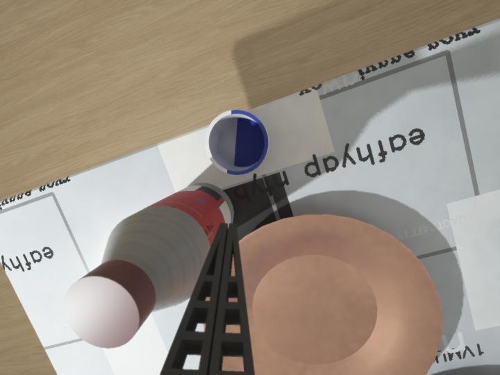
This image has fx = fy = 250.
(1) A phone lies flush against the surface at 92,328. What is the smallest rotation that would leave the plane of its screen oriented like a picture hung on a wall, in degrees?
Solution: 90°
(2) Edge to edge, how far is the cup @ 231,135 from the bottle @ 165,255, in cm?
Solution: 2.1 cm
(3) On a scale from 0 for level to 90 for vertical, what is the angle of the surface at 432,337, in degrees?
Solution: 28°
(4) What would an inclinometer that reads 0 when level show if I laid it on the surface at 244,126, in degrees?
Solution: 0°
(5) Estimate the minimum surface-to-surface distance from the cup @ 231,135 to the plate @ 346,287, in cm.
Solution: 4.4 cm
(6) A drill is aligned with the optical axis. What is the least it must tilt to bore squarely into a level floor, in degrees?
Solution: 12°
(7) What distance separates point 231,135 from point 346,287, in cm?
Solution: 16.4 cm
